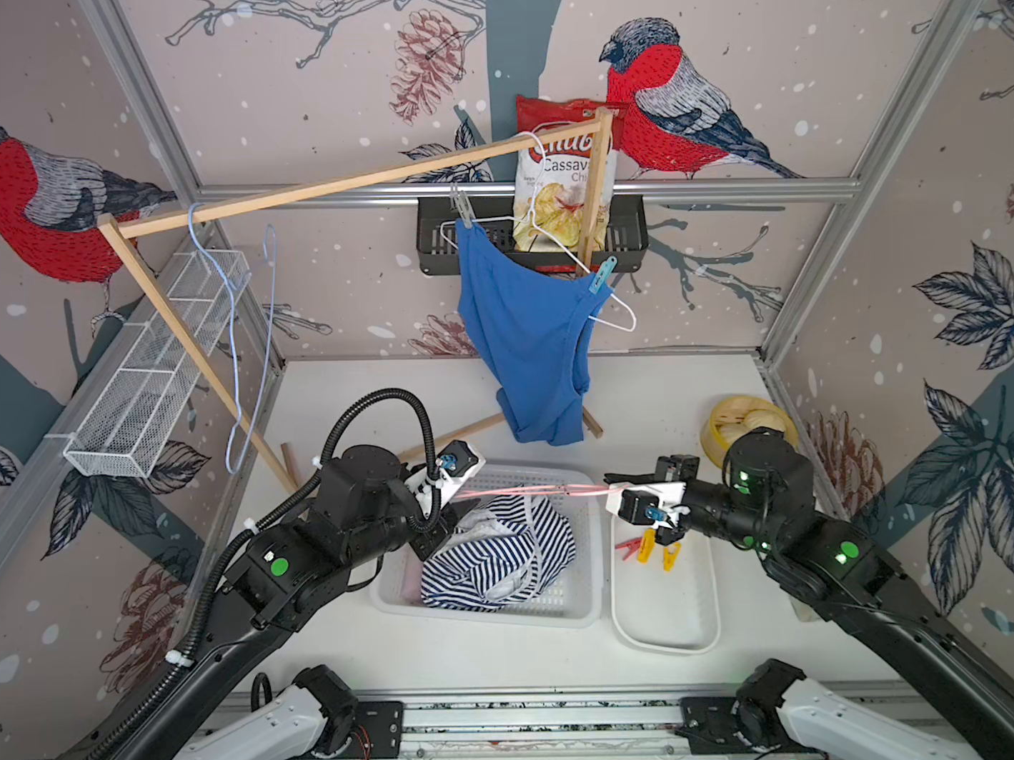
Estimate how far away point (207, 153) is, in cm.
90.5
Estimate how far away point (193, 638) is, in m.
0.429
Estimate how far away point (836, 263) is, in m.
1.041
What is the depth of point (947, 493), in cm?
80.2
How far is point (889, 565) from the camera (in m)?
0.474
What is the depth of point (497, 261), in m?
0.830
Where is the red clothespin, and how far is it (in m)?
(631, 546), 0.918 m
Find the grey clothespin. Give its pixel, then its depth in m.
(468, 216), 0.817 m
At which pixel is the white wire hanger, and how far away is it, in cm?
(443, 223), 87.8 cm
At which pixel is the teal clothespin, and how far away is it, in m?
(603, 272), 0.708 m
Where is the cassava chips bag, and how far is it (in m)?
(553, 185), 0.871 m
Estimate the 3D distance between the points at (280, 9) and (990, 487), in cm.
122.5
